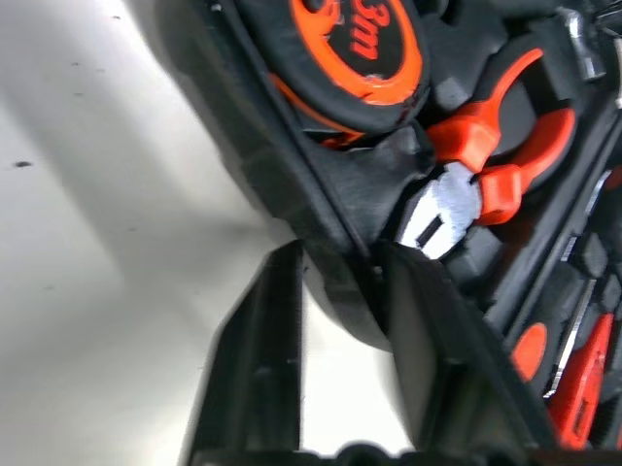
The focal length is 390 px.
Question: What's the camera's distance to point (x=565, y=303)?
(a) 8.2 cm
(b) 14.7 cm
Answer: (b)

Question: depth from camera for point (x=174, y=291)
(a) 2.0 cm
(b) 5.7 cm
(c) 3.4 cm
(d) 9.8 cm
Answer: (d)

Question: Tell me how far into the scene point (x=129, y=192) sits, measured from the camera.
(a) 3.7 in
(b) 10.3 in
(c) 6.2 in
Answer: (a)

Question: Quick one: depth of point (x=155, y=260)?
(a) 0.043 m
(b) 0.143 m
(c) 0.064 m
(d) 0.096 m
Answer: (d)

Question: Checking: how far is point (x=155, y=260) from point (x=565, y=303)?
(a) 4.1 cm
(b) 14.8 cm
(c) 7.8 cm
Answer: (b)

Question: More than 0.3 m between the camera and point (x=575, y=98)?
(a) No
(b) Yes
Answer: (a)

